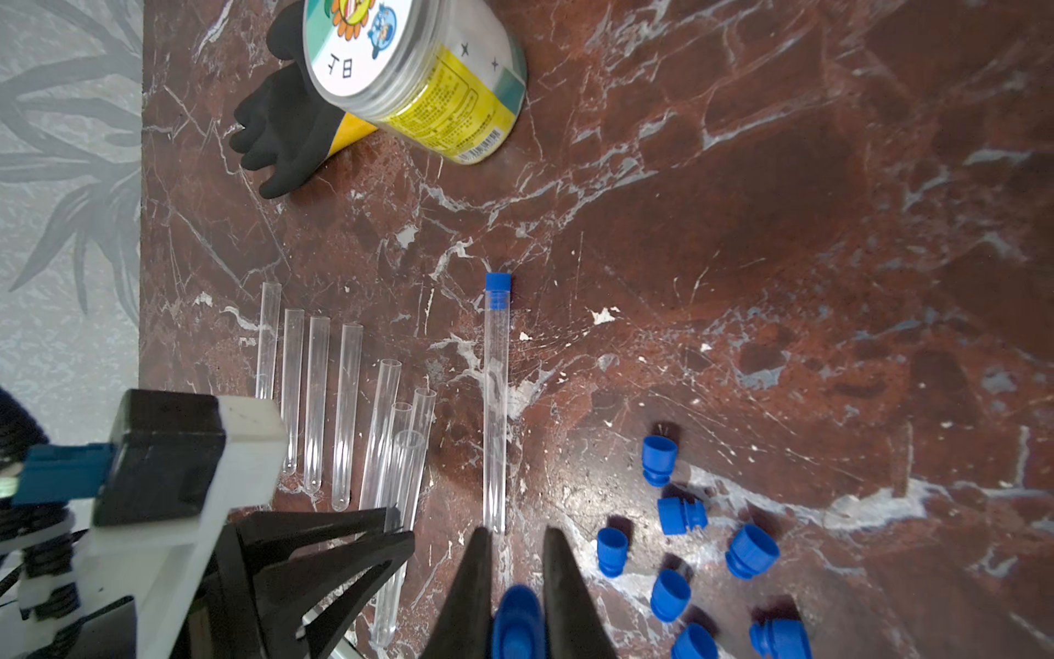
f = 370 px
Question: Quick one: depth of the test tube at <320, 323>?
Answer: approx. 12.4 inches

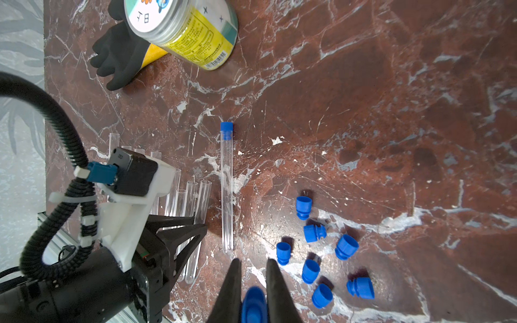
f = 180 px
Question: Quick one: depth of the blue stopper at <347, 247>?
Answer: approx. 6.6 inches

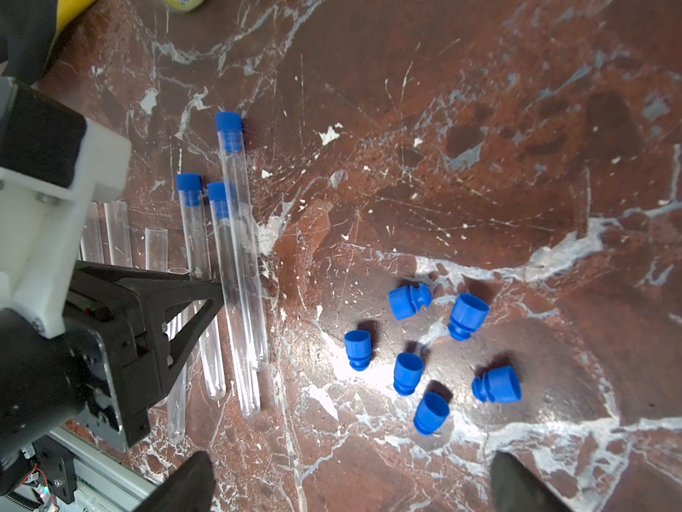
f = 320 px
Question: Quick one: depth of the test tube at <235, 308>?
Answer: approx. 9.1 inches

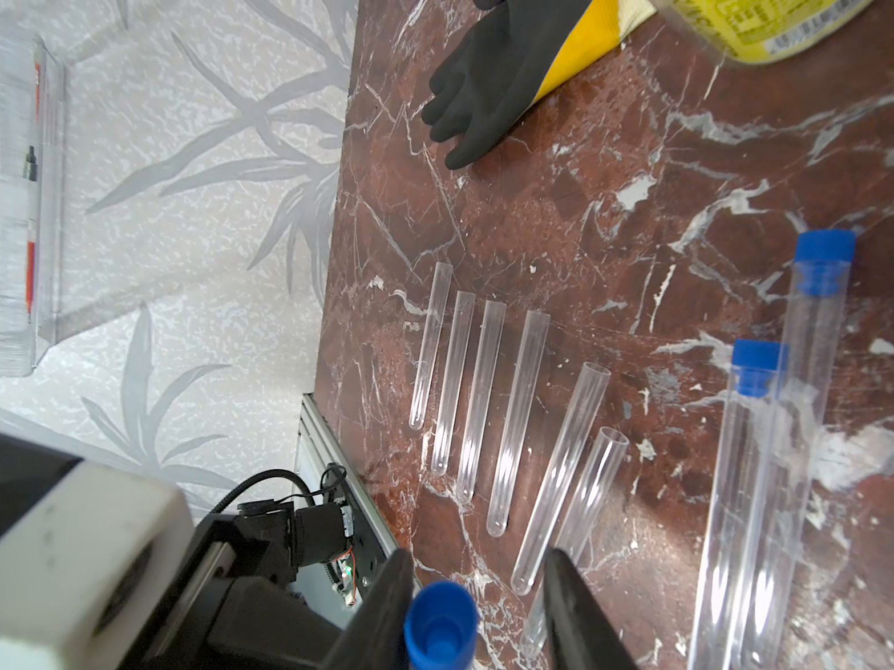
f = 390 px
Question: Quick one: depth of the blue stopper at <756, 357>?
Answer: approx. 5.7 inches

